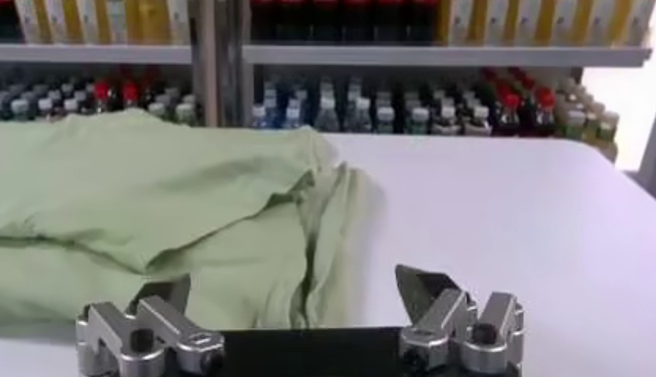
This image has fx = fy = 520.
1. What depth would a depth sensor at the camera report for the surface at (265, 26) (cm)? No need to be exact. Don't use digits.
One hundred sixteen centimetres.
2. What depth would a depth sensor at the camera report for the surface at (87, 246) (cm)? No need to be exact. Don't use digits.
Thirty-three centimetres.
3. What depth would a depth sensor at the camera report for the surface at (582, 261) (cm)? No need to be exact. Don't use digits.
Thirty-four centimetres.
